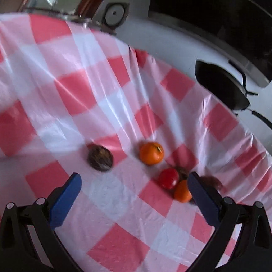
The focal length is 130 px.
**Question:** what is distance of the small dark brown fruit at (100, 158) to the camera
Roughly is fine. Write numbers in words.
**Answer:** Seventeen centimetres

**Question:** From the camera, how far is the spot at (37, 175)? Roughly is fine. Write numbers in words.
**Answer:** Twelve centimetres

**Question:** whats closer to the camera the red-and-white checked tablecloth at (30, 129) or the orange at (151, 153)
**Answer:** The red-and-white checked tablecloth

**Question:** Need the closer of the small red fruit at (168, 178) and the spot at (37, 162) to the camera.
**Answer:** The spot at (37, 162)

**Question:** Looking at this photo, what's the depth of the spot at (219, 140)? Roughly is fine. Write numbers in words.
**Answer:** Twenty-one centimetres

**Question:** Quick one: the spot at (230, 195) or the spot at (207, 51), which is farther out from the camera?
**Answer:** The spot at (207, 51)

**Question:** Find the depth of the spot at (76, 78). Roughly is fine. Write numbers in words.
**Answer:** Fourteen centimetres

